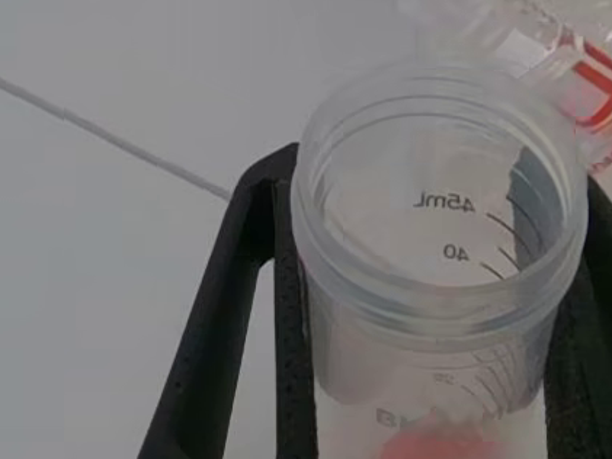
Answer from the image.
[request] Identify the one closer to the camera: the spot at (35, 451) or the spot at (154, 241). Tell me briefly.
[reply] The spot at (35, 451).
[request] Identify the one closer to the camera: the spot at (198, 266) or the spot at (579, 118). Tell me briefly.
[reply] The spot at (579, 118).
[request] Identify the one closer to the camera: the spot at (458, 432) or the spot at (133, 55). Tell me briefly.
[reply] The spot at (458, 432).
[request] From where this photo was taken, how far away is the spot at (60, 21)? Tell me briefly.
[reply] Estimated at 17.3 inches.
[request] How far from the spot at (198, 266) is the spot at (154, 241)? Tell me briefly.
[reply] About 0.9 inches apart.
